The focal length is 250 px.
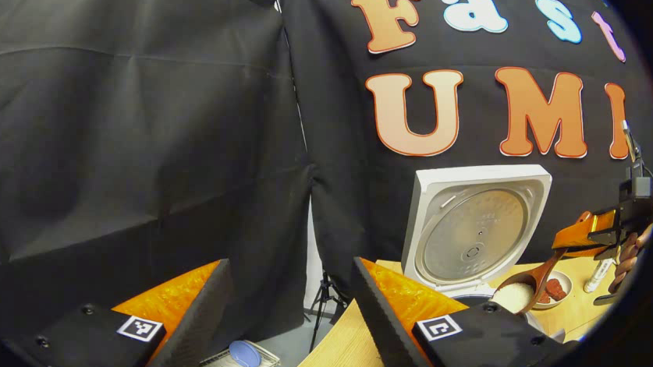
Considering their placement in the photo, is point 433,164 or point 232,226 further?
point 433,164

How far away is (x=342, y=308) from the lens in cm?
129.5

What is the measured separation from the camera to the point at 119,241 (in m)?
0.344

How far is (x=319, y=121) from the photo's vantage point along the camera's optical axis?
3.144 feet

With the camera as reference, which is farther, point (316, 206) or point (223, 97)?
point (316, 206)

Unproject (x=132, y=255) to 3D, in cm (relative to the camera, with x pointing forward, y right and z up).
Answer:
(36.9, -37.7, -18.0)

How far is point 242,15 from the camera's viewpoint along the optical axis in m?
0.660

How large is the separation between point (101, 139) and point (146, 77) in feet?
0.599

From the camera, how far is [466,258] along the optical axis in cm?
35.6

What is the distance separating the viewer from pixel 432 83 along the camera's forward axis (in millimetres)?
713

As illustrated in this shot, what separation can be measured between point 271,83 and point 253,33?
233 mm

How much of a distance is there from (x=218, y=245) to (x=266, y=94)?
1.856 ft

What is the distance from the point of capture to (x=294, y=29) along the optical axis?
2.891 ft

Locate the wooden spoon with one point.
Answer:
(526, 284)

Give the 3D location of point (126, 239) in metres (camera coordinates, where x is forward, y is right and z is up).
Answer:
(0.358, -0.376, -0.138)

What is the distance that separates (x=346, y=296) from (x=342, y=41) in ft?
4.482

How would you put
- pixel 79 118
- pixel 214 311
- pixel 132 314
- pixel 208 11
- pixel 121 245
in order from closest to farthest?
1. pixel 132 314
2. pixel 214 311
3. pixel 79 118
4. pixel 121 245
5. pixel 208 11

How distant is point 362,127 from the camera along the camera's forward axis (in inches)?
36.54
